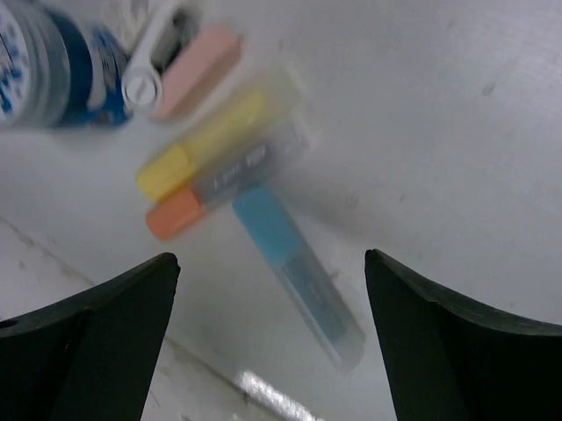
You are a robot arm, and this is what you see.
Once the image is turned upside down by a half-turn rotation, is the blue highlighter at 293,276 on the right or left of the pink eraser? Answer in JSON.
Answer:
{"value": "left"}
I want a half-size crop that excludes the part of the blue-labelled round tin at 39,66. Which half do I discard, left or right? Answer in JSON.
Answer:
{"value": "left"}
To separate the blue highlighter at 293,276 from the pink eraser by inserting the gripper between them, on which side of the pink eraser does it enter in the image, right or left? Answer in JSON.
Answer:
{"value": "right"}
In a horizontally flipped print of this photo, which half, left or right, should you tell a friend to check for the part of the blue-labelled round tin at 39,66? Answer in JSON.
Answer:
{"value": "right"}
